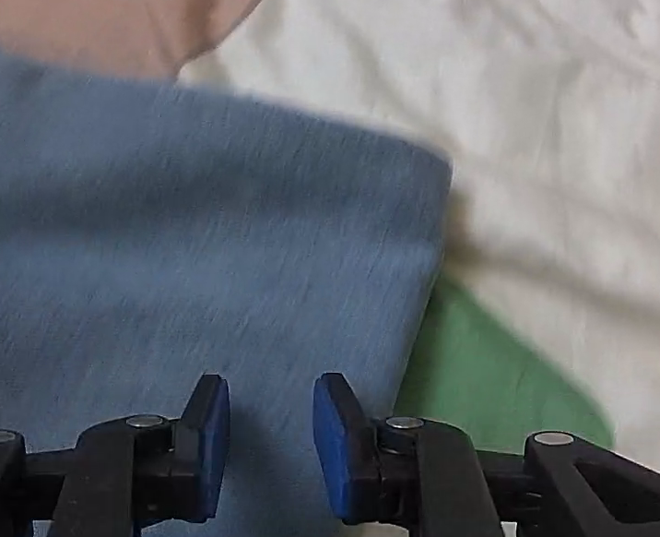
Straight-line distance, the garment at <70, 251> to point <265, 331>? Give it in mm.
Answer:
~59 mm
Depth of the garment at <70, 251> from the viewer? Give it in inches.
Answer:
~6.9 in
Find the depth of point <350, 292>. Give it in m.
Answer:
~0.169 m
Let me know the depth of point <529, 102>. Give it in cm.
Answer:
~22.3 cm
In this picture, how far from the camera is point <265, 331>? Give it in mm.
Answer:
~166 mm
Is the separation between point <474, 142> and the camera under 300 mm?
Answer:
Yes
